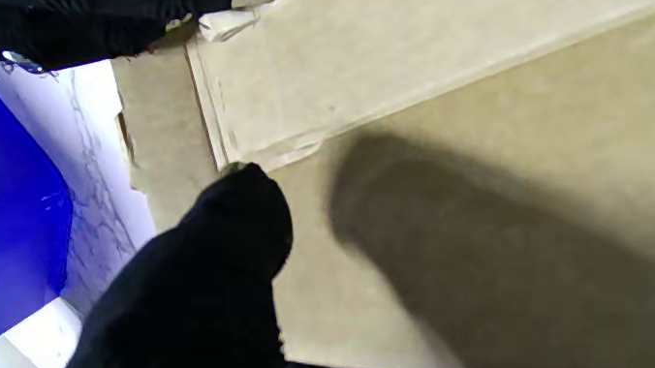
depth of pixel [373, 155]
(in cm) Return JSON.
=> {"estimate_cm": 14.7}
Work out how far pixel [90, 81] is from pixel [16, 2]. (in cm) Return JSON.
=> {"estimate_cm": 11.3}
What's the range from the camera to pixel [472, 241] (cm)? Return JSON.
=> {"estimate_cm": 13.5}
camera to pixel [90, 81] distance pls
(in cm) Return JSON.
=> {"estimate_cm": 24.3}
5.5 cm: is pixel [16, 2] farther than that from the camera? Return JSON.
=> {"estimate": true}
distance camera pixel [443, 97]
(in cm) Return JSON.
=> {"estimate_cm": 12.9}
